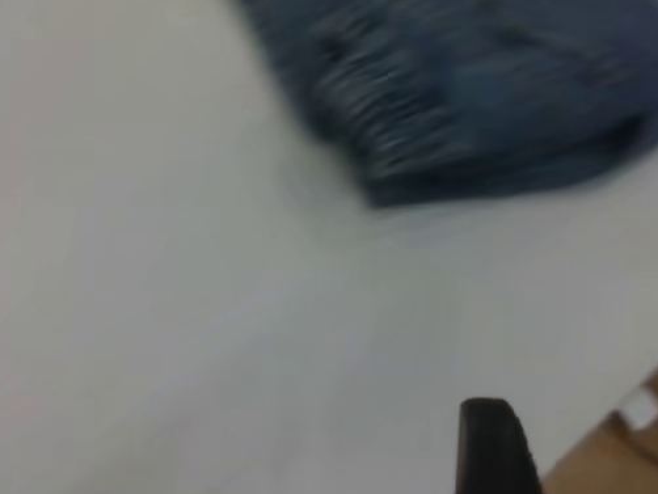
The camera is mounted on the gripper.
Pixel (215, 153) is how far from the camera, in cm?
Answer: 52.4cm.
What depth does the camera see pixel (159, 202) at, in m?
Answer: 0.506m.
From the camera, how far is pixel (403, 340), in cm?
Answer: 45.4cm.
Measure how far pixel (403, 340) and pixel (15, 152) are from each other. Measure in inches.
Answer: 10.9in.
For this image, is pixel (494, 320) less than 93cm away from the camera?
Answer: Yes.
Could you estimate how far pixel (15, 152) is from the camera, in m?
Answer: 0.528m.
